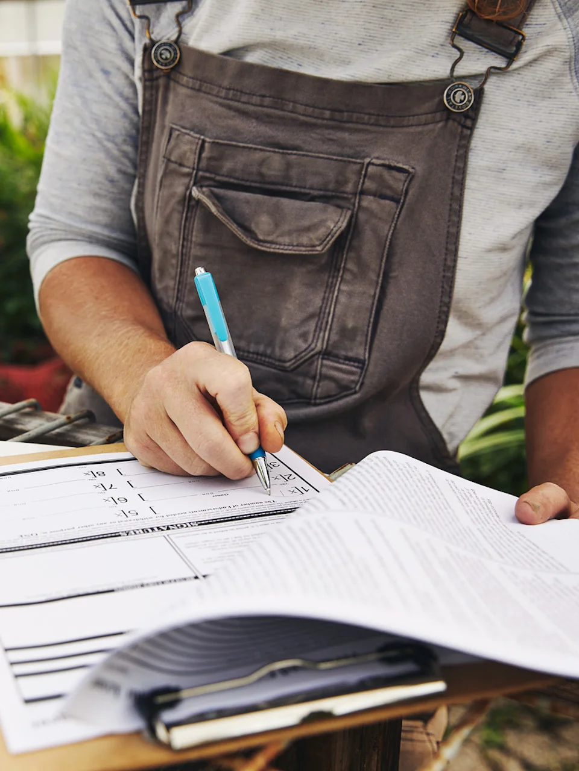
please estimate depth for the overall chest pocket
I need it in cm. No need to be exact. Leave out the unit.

74

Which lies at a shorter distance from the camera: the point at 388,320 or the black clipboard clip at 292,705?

black clipboard clip at 292,705

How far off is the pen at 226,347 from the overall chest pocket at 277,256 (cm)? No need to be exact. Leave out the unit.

12

